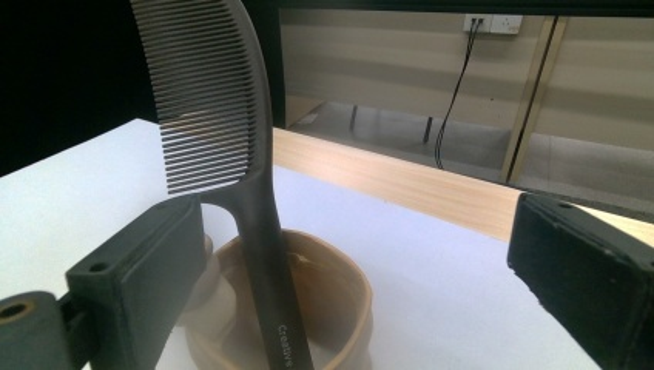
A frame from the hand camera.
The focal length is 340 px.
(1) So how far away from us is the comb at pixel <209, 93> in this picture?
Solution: The comb at pixel <209, 93> sits about 15.0 centimetres away.
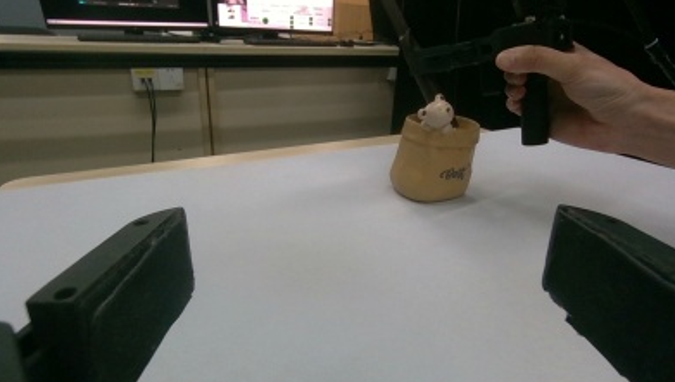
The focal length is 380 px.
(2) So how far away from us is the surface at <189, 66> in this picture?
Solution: The surface at <189, 66> sits about 132.2 centimetres away.
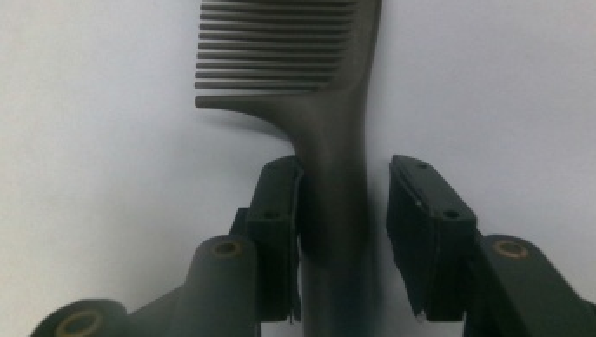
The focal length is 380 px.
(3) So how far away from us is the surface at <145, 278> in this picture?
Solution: The surface at <145, 278> sits about 11.7 centimetres away.
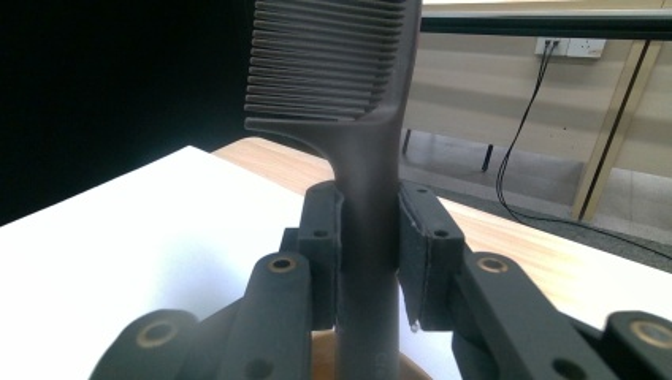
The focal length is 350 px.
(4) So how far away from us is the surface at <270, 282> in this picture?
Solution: The surface at <270, 282> sits about 6.3 centimetres away.
